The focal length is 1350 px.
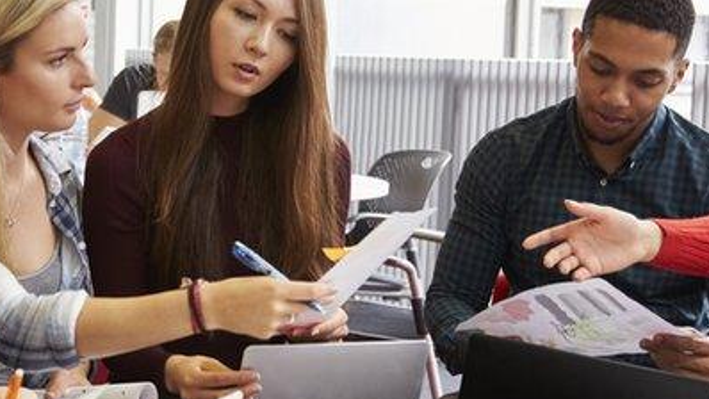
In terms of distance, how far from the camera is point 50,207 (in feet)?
7.68

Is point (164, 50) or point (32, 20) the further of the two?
point (164, 50)

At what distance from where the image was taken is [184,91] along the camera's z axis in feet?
8.23

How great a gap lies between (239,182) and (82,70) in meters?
0.44

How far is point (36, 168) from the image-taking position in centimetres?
236

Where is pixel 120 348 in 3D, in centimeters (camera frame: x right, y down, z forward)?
(-35, 22, 199)

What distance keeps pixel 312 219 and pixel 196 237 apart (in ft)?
0.73

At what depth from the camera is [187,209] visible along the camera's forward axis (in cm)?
246

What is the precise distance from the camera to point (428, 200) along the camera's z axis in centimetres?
567

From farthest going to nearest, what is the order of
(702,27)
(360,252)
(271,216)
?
(702,27) → (271,216) → (360,252)

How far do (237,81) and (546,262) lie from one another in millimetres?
635

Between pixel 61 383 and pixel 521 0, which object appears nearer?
pixel 61 383

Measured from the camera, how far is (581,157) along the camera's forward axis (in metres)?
2.71

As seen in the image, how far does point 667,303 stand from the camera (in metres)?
2.66

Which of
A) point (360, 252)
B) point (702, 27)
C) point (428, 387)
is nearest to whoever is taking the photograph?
point (360, 252)

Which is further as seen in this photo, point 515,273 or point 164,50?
point 164,50

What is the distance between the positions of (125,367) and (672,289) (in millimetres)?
1043

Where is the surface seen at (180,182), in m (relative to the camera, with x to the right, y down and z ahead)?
(-0.32, -0.03, 2.45)

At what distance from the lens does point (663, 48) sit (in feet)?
8.41

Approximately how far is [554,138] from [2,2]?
1.17m

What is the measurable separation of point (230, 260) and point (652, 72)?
85 centimetres

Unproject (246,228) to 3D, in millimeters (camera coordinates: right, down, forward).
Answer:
(-202, 55, 2528)

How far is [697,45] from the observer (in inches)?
217
